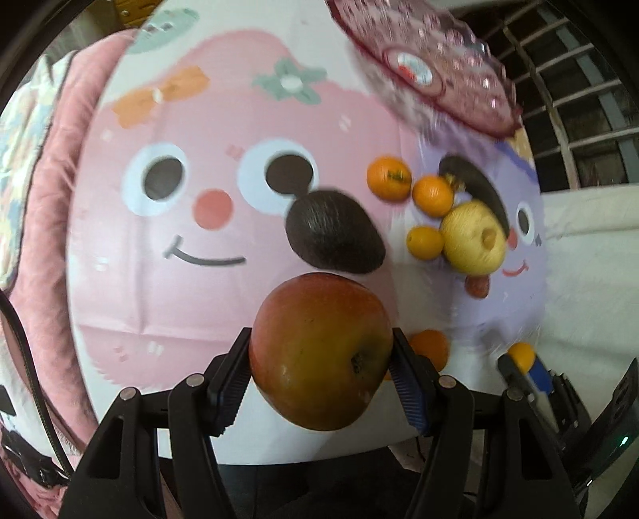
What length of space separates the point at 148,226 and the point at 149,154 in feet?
0.22

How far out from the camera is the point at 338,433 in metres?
0.21

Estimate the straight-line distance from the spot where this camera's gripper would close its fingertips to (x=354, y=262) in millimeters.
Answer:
60

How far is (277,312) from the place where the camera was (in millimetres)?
82

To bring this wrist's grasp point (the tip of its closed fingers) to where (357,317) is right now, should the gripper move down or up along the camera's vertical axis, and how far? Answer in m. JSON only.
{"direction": "up", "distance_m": 0.019}

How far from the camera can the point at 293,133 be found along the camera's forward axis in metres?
0.19

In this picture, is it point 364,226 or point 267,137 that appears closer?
point 364,226

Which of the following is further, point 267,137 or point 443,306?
point 443,306

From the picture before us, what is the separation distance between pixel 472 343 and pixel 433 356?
0.352 feet

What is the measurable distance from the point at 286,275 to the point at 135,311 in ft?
0.45

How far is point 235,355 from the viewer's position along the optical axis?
0.280ft

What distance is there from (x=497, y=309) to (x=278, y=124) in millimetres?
335

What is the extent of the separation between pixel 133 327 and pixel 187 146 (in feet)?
0.54

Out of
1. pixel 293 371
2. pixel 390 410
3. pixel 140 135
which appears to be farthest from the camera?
pixel 390 410

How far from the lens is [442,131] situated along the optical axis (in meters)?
0.23

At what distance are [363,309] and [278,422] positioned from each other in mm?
182

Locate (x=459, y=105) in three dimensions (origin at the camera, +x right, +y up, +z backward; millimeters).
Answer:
(190, 223, -234)

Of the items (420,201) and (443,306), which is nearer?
(420,201)

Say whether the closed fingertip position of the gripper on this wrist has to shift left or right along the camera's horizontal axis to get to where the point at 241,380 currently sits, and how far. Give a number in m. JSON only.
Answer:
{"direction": "left", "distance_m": 0.029}

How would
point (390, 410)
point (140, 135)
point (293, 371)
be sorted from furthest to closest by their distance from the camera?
point (390, 410), point (140, 135), point (293, 371)

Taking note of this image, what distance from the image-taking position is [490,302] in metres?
0.26

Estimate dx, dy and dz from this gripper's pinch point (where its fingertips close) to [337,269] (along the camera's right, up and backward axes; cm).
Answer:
(1.3, 3.6, -4.0)

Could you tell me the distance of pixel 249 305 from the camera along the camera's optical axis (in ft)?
0.63

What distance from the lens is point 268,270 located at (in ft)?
0.64

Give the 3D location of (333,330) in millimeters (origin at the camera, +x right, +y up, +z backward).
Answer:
(5, -19, -76)

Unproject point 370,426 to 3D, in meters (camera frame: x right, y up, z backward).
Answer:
(0.056, -0.167, -0.222)

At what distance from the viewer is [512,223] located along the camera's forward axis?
26.5 cm
